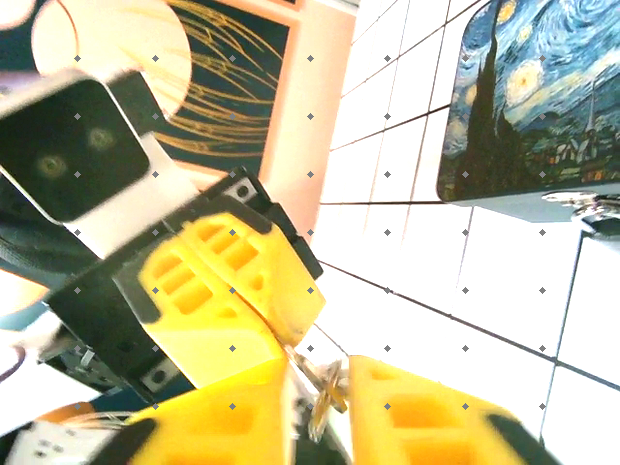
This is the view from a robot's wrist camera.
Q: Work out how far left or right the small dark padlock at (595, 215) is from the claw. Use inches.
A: 5.2 right
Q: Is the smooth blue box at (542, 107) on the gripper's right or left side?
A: right
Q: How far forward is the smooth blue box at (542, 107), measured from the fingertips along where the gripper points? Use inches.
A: 4.8
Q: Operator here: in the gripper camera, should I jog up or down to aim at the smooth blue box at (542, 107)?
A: up
